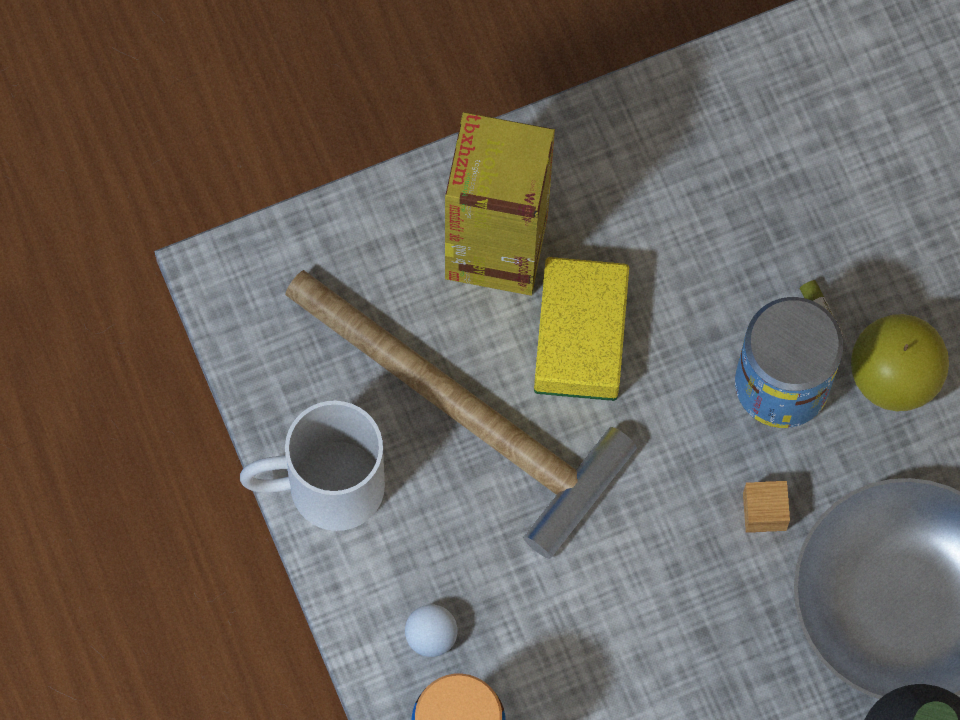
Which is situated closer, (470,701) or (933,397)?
(470,701)

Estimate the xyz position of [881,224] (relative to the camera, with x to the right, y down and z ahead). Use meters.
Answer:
(0.317, -0.107, 3.010)

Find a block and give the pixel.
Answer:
(766, 506)

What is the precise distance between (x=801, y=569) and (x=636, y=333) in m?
0.235

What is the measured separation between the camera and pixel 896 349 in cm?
290.8

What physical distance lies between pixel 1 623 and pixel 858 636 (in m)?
1.069

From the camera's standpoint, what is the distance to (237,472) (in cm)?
371.6

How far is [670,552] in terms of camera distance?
293.0 cm

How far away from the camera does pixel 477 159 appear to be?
9.228ft

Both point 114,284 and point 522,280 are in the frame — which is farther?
point 114,284

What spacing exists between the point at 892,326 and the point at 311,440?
45.3 cm

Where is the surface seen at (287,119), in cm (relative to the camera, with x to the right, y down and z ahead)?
(-19.3, -24.1, 382.4)

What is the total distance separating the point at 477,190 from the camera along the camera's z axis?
2806 mm

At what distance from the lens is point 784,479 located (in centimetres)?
294.8

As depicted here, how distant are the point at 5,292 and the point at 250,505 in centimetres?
32.8

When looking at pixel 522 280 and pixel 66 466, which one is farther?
pixel 66 466

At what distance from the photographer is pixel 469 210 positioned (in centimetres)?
282.5

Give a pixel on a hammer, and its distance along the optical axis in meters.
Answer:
[478,417], 2.934 meters

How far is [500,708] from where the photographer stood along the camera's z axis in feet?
9.022
